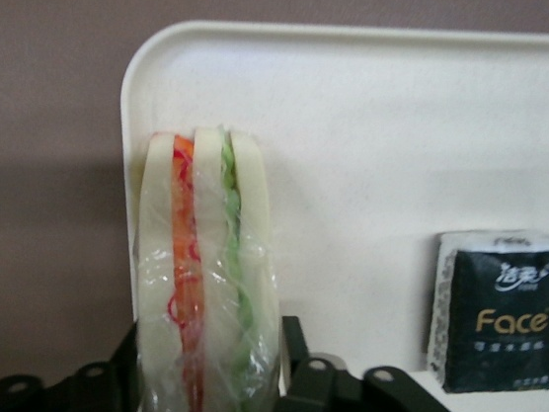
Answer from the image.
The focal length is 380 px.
The plastic-wrapped triangular sandwich near (207, 292) and pixel (417, 188): which is further from the camera? Tell me briefly.
The more distant is pixel (417, 188).

Pixel (244, 363) and the small tissue packet near (501, 311): which is further from the camera? Tell me briefly.
The more distant is the small tissue packet near (501, 311).

Pixel (117, 196) and pixel (245, 348): which is further from the camera? Tell me briefly.
The more distant is pixel (117, 196).

What distance separates pixel (77, 156) from the camera, in centimetres? Tell me briefly.
17.8 cm or so.

Work out how far pixel (361, 319) is from the camera's viewpoint. I need it in centimetres. Tell me briefly.
Around 19.9 cm.

How far back from the lens is pixel (416, 314), in centimetres? Tell me briefly.
Approximately 20.1 cm.

distance from the small tissue packet near (501, 311) to the plastic-wrapped triangular sandwich near (207, 292), in centimetres? Tell me briefly.
Roughly 13.6 cm in a straight line.

